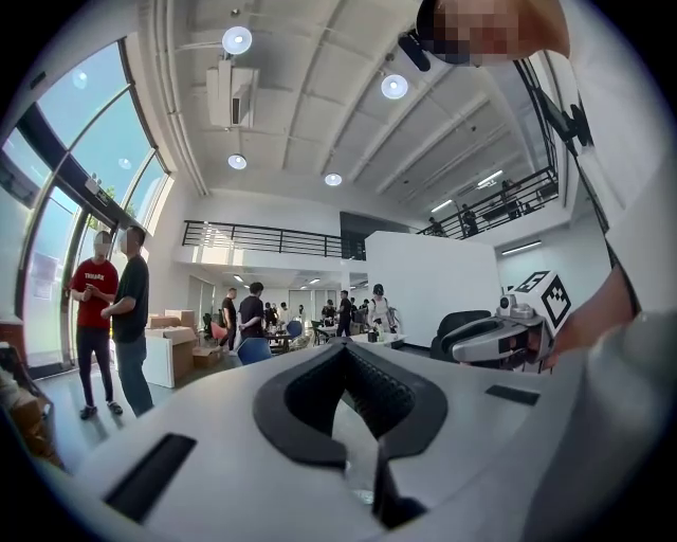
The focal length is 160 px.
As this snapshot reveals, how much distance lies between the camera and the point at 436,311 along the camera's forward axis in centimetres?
326.9

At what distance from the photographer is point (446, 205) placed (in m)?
7.176

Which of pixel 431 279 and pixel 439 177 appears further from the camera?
pixel 439 177

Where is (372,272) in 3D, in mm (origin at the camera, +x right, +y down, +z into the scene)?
(1105, 155, 5403)

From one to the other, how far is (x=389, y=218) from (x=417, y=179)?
2100 mm

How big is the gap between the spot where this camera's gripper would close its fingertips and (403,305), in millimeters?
4438

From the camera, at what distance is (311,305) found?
287.55 inches

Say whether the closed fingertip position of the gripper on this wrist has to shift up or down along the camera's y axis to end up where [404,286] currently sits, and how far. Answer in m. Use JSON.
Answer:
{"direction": "down", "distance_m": 0.440}

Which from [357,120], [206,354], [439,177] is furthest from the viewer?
[439,177]

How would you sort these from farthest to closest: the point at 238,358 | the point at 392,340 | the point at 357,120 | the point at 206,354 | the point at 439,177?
the point at 439,177
the point at 357,120
the point at 238,358
the point at 206,354
the point at 392,340

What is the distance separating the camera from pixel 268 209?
15.862 feet

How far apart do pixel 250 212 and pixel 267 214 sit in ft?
1.801

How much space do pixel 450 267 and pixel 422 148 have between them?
436.1cm

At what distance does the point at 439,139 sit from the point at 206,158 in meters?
7.670

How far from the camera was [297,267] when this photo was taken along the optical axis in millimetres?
4724

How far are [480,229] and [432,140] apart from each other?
3.310 meters

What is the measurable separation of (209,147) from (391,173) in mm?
6565

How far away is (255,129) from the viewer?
11.278 ft

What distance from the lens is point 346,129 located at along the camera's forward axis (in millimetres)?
4138

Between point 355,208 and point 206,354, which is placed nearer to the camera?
point 206,354

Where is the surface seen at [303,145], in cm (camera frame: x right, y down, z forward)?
(-123.1, -402.5, 442.5)

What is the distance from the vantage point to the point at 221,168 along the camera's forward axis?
417.1cm

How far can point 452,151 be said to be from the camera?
14.342ft

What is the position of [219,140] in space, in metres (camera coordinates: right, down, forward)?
(-3.590, -3.797, 3.286)

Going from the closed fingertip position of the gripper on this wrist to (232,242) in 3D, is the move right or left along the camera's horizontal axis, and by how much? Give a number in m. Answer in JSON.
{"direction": "left", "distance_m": 3.207}

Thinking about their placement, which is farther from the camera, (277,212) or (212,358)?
(277,212)

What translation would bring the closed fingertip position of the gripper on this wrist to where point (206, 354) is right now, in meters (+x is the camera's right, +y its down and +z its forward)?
(-2.600, 1.618, 2.229)
